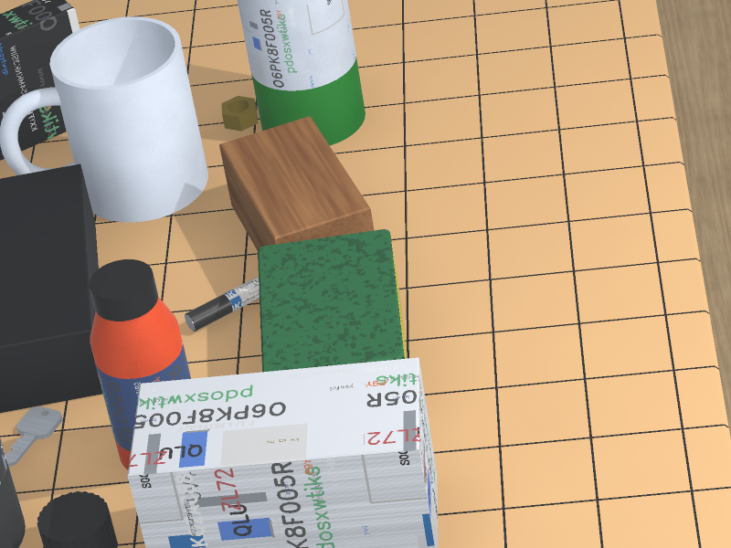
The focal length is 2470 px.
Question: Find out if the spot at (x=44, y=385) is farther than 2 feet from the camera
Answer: yes

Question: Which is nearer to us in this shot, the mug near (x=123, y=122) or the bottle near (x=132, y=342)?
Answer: the bottle

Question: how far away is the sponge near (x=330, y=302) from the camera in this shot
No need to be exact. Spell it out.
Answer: four feet

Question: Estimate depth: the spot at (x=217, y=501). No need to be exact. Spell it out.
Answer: four feet

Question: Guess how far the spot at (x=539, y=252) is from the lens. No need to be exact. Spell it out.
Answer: four feet

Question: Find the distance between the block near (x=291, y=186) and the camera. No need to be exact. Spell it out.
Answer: four feet

